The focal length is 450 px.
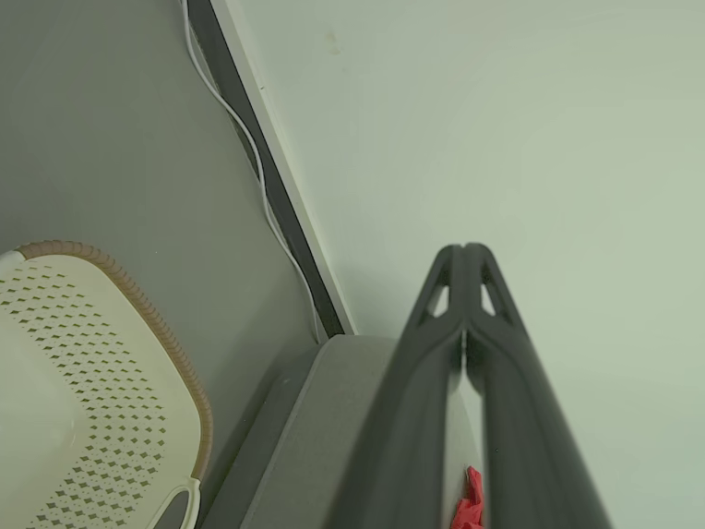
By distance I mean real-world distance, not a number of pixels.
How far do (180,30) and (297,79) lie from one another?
0.523ft

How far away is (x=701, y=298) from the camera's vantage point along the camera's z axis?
617 millimetres

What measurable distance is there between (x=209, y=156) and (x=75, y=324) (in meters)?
0.319

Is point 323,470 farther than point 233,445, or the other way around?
point 233,445

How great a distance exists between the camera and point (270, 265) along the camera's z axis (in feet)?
2.624

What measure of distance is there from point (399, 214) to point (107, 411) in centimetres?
44.2

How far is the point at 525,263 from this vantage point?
2.300 feet

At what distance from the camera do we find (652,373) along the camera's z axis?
0.756m

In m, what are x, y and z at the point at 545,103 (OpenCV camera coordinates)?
(0.236, -0.199, 0.513)

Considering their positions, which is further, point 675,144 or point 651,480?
point 651,480

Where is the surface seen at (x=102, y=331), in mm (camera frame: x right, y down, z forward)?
(-206, 56, 427)

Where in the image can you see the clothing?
[466,517]

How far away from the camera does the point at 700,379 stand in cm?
71.9

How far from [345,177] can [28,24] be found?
39.1cm

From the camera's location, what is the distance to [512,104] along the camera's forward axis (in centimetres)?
53.1

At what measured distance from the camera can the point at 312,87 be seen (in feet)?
1.997

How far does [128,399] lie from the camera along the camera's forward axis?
478mm
